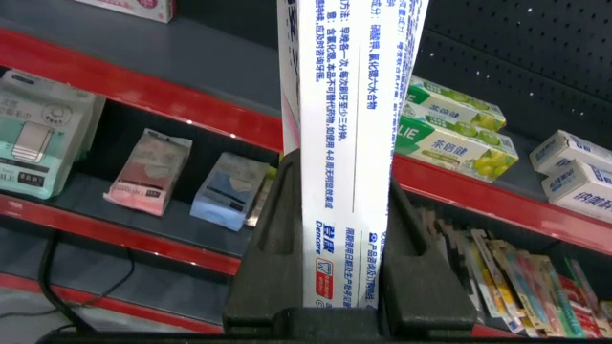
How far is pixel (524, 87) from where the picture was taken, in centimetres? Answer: 61.2 centimeters.
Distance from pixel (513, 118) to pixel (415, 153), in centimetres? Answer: 41.5 centimeters.
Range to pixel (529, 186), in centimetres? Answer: 41.8 centimeters.
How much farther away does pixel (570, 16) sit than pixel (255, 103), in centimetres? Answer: 16.0 centimeters.
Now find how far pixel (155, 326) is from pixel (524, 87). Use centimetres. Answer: 115.4 centimeters.
